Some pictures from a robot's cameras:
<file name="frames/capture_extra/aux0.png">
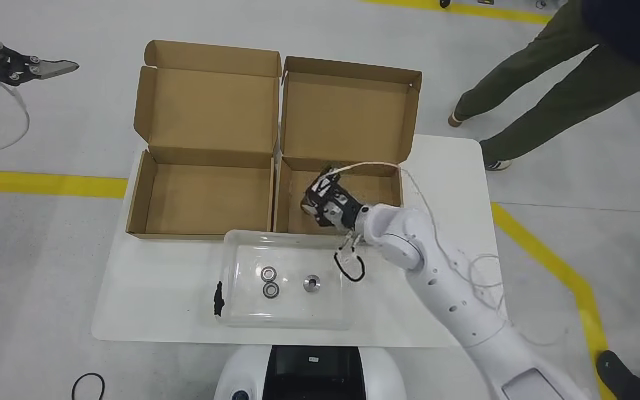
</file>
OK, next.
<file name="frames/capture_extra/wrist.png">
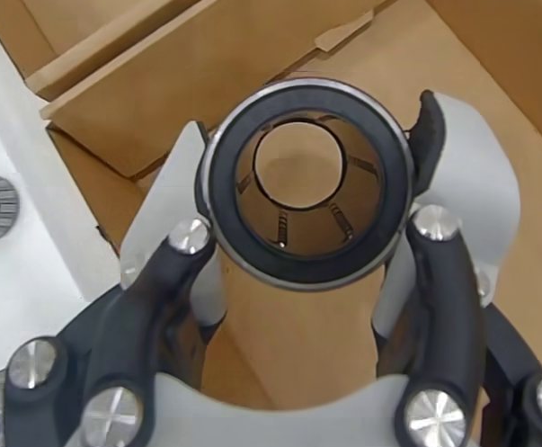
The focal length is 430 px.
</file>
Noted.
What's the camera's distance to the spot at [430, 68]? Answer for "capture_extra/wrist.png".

About 223 mm

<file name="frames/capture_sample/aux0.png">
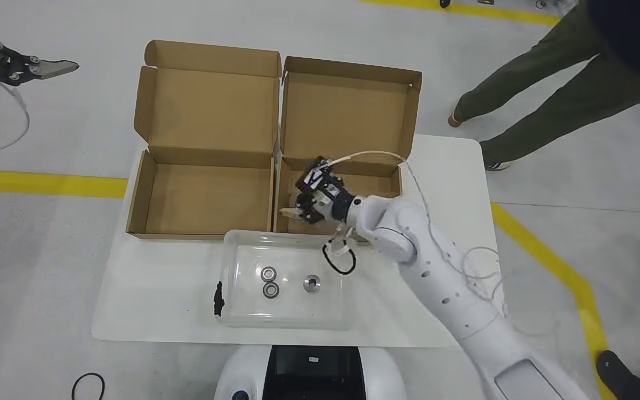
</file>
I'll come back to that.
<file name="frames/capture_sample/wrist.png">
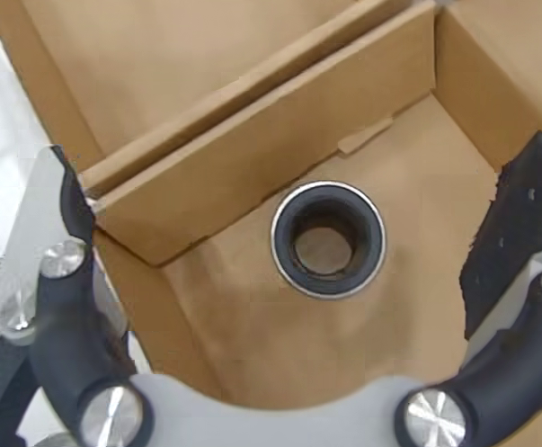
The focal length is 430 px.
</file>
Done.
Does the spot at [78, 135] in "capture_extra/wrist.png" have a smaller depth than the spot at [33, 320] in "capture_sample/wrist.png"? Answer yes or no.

No

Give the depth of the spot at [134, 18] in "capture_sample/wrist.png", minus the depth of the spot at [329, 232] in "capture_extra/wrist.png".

173 mm

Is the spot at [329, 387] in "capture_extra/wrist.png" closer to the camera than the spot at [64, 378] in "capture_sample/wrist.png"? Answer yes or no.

No

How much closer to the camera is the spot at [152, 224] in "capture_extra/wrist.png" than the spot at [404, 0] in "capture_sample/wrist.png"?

104 mm

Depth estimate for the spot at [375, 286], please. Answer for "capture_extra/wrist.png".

About 234 mm

